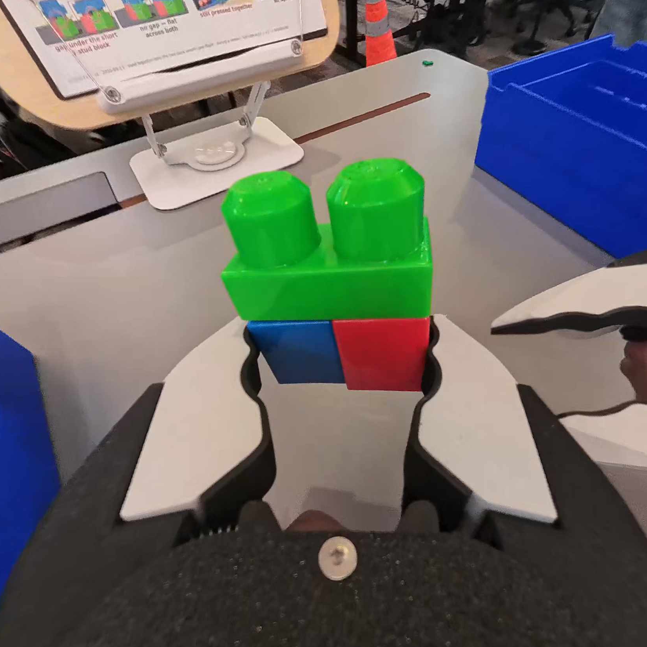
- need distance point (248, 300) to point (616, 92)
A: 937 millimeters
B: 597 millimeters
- B
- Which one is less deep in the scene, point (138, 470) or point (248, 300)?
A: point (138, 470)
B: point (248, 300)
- A
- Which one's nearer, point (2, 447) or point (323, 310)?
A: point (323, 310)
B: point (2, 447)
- A
